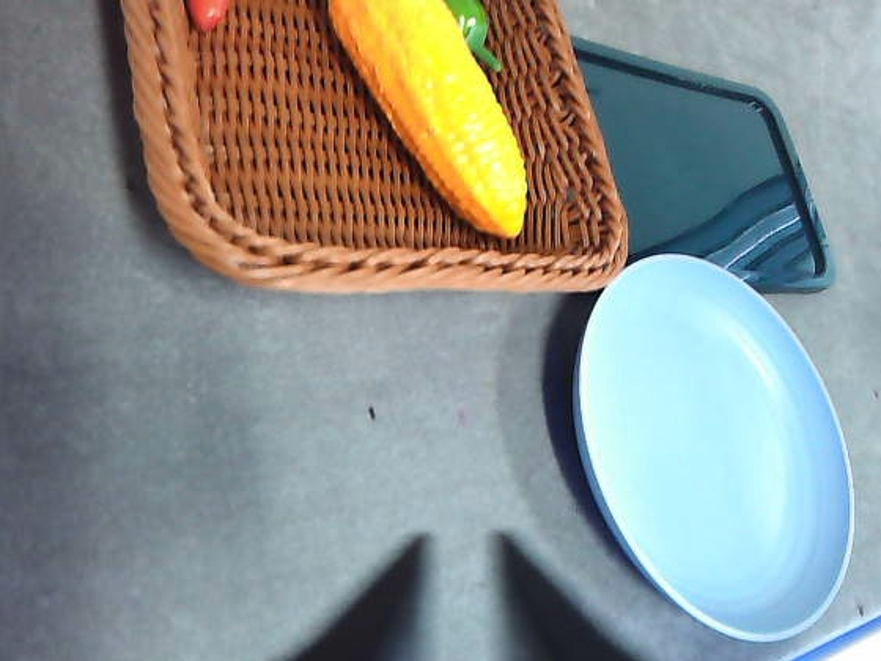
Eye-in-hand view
The estimated depth of the corn at pixel (408, 48) from the camera is 299 millimeters.
To aim the arm at the corn at pixel (408, 48), jog it 24 millimeters to the left and 95 millimeters up.
Centering the tool tip on the brown wicker basket at pixel (282, 173) calls for a sideways translation of 76 millimeters to the left.
Ignoring sideways offset, the brown wicker basket at pixel (282, 173) is ahead of the fingertips along the tool axis by 202 millimeters.
Viewed through the wrist-mounted camera, the brown wicker basket at pixel (282, 173) is displaced vertically from the gripper's boresight by 47 millimeters up.
